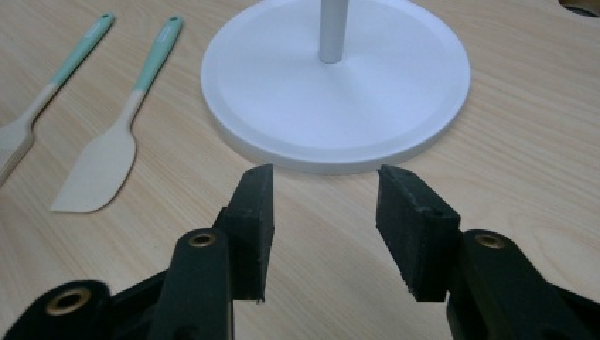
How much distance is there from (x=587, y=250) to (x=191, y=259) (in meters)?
0.206

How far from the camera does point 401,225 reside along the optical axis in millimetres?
84

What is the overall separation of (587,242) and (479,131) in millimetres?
87

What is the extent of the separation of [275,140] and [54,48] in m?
0.253

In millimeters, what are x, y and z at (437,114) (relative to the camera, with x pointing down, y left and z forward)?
(-37, -93, 206)

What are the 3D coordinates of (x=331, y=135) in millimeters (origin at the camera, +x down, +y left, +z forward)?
(-23, -21, 202)

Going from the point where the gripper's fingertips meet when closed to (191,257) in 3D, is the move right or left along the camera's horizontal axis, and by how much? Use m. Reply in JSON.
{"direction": "left", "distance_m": 0.031}

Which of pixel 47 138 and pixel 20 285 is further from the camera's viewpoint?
pixel 47 138

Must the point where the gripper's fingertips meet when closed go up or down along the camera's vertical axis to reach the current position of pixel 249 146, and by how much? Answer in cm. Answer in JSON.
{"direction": "up", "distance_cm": 2.2}

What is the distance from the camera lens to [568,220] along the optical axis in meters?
0.174

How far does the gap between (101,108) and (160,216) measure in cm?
11.9

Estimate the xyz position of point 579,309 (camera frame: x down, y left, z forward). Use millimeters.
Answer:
(27, -55, 60)

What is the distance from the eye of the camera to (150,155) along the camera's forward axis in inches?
8.44

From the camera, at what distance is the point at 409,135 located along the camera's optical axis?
0.198m

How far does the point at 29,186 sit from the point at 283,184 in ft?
0.565

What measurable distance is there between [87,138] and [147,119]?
45mm

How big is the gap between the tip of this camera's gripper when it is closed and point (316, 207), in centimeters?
7.6

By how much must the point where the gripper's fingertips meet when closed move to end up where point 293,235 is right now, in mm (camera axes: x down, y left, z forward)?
(32, 12, 65)

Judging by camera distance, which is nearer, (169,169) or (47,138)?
(169,169)

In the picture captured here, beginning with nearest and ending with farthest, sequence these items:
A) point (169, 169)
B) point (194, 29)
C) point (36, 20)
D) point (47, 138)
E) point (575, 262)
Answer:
point (575, 262)
point (169, 169)
point (47, 138)
point (194, 29)
point (36, 20)

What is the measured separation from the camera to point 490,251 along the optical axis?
64mm

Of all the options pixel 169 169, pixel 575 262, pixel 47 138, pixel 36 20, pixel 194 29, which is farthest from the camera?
pixel 36 20

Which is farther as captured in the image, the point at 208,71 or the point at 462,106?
the point at 208,71

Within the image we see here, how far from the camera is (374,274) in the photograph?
0.164 m

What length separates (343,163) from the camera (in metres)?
0.190

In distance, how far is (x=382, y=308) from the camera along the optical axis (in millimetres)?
154

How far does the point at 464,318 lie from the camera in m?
0.067
